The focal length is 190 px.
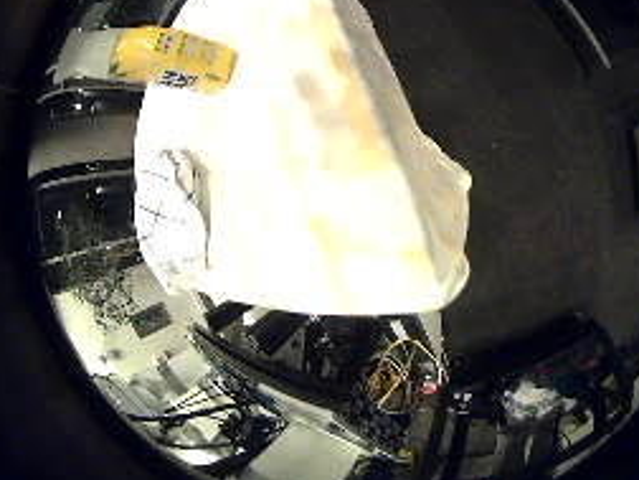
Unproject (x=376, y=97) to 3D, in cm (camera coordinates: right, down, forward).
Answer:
(3.4, -9.2, 9.9)

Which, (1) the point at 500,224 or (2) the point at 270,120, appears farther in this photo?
(1) the point at 500,224

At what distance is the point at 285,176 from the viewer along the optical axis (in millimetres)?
157

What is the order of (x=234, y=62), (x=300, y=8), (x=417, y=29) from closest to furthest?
(x=300, y=8)
(x=234, y=62)
(x=417, y=29)

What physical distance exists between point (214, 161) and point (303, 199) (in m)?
0.15

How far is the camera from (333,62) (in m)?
0.10

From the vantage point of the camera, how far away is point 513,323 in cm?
60.9

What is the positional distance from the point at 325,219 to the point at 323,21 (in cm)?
16.2

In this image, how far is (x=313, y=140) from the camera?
0.13 metres

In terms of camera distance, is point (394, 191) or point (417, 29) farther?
point (417, 29)

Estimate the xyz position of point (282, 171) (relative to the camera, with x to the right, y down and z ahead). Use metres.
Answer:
(-0.033, -0.055, 0.157)

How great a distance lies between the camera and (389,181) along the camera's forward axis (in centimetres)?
10.9

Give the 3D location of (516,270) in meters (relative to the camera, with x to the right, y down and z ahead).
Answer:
(0.755, 0.199, 0.536)

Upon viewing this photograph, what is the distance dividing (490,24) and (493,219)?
848 millimetres

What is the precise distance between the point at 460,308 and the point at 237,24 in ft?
3.67

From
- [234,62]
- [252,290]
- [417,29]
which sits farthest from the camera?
[417,29]

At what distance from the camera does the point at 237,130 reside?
18.0 cm

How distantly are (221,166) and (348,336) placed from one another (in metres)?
0.67

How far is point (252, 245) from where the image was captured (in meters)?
0.22

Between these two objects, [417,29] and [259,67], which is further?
[417,29]

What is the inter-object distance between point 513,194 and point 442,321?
0.66m

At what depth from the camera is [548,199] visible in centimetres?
37.2

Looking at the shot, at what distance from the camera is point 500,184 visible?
0.47m
